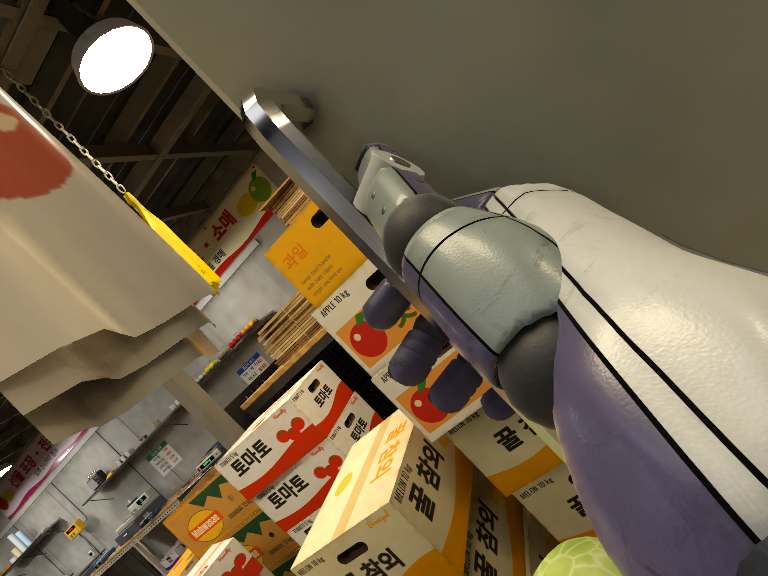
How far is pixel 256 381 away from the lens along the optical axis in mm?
2380

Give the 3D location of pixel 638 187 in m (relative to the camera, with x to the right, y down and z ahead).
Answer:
(0.096, -0.038, 0.181)

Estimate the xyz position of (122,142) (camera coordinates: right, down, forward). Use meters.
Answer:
(-1.479, -0.823, 2.723)

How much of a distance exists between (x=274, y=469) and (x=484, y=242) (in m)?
1.658

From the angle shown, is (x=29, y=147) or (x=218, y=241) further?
(x=218, y=241)

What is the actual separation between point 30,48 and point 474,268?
225.0cm

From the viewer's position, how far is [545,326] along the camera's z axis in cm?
8.1

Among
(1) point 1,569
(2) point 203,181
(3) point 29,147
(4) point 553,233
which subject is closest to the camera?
(4) point 553,233

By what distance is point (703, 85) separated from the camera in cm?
16.8

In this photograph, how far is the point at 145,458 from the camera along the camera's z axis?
5.527m

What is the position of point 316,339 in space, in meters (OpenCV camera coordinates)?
(-0.254, 0.194, 1.814)

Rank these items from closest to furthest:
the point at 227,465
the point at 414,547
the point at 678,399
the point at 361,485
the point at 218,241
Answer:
the point at 678,399 < the point at 414,547 < the point at 361,485 < the point at 227,465 < the point at 218,241

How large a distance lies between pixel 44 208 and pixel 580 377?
177 millimetres

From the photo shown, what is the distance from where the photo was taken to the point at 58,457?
5886 mm

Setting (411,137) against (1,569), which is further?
(1,569)

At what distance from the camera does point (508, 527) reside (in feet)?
3.795

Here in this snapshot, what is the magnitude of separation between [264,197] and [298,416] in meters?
3.077

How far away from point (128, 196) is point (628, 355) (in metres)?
1.898

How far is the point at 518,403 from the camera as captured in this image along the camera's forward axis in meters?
0.084

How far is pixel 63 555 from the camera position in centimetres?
644.5

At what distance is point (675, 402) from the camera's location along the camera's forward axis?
5.6 cm

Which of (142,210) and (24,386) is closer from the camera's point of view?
(24,386)

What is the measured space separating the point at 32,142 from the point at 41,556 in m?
8.683
